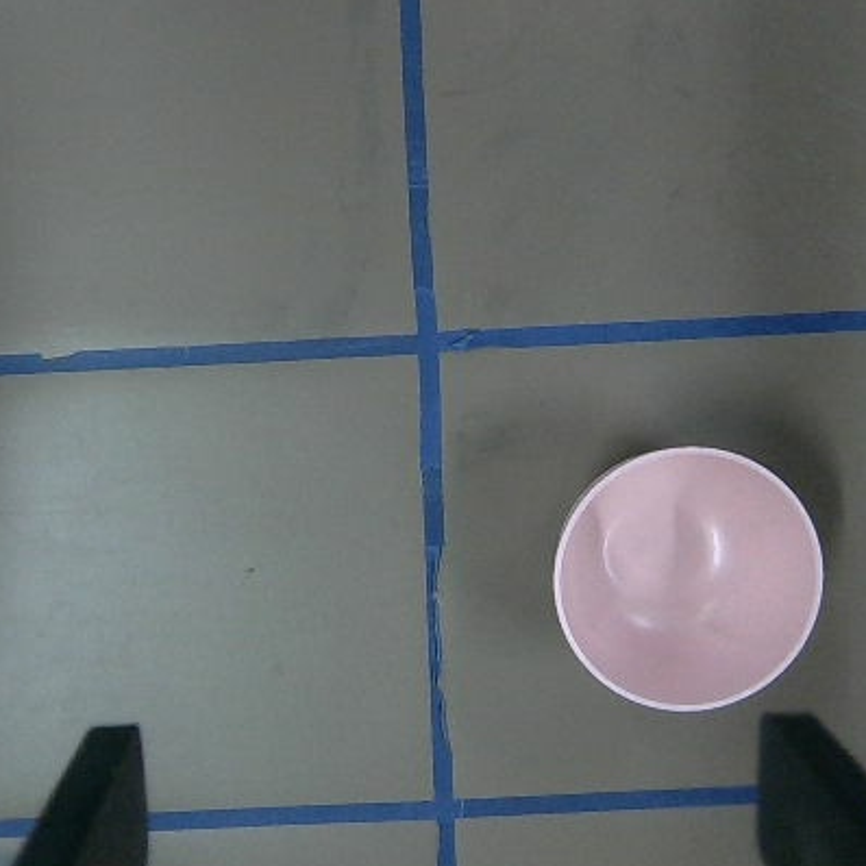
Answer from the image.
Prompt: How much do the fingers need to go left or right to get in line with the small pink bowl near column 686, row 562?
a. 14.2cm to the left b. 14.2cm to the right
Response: b.

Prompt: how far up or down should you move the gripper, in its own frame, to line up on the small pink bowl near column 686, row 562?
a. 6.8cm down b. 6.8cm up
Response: a.

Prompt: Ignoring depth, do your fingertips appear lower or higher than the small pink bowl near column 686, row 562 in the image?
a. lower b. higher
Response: a.

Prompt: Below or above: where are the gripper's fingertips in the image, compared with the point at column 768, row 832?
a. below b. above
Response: b.

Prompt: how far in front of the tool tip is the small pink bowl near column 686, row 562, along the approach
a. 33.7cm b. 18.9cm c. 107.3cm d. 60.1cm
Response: a.

